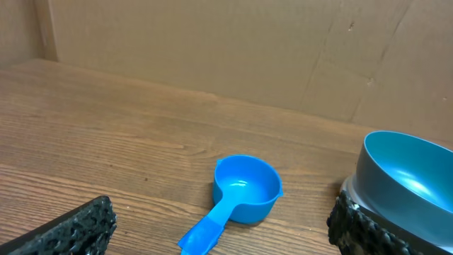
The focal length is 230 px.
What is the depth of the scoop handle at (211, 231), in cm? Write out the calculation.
True span ≈ 2.3 cm
Opposite edges: (200, 221), (218, 238)
Span in pixels = √((218 - 200)² + (238 - 221)²) = 25 px
Depth = focal length × true span / span in pixels = 230 × 2.3 / 25 = 21.2 cm
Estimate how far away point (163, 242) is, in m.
0.248
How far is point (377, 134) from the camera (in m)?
0.342
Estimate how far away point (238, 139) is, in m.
0.447
